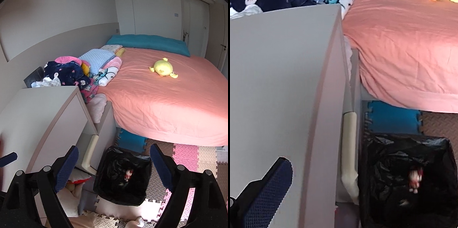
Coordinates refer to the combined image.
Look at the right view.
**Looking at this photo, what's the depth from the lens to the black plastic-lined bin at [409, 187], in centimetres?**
74.6 centimetres

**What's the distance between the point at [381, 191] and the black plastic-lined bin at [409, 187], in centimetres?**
11.4 centimetres

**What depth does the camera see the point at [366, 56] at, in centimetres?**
74.1 centimetres

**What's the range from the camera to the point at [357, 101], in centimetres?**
69.4 centimetres

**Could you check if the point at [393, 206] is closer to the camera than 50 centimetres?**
no

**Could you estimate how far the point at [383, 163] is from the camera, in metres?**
0.815 metres

